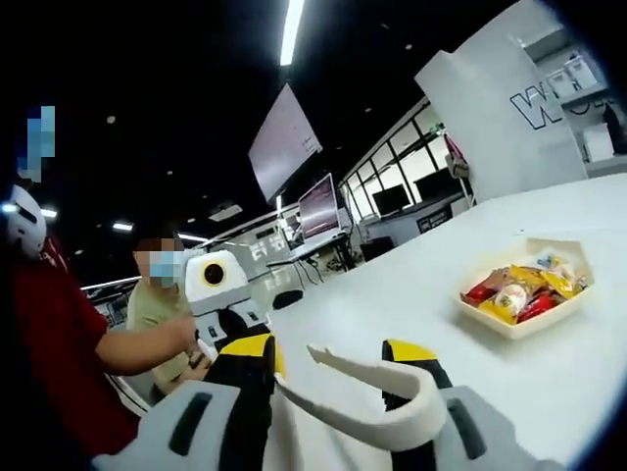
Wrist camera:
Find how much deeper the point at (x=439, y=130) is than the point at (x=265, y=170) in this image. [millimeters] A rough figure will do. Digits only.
1776
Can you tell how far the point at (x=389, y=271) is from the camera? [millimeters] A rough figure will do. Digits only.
532
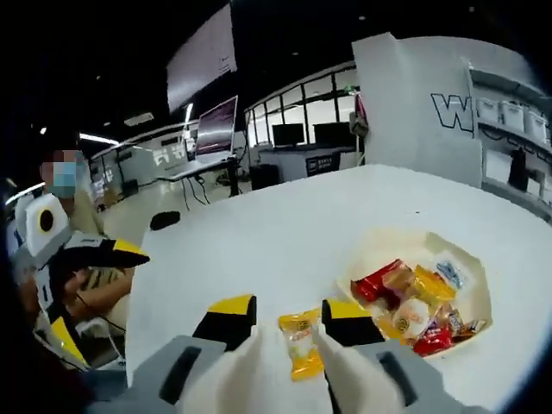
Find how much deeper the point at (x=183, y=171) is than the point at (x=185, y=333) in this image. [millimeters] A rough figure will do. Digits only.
395
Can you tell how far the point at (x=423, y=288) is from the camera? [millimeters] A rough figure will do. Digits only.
119
